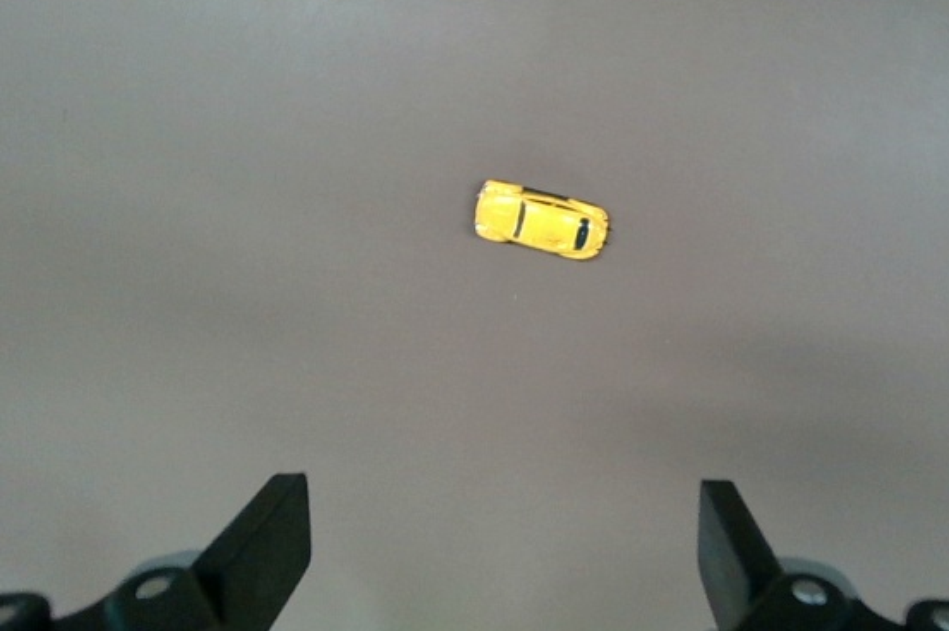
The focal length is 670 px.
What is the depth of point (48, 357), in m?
0.59
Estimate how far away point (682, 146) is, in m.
0.53
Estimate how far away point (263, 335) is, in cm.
57.7
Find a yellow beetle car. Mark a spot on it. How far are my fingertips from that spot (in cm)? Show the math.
Where the fingertips would meet: at (509, 493), depth ≈ 16.4 cm
Yellow beetle car: at (567, 227), depth ≈ 51.5 cm
Forward = object depth - fingertip depth = 51.5 - 16.4 = 35.1 cm
Right of the fingertips ≈ 2.1 cm
Down from the fingertips ≈ -7.8 cm
Straight-line distance = √(forward² + right² + down²) = √(35.1² + 2.1² + (-7.8)²) = 36.0 cm
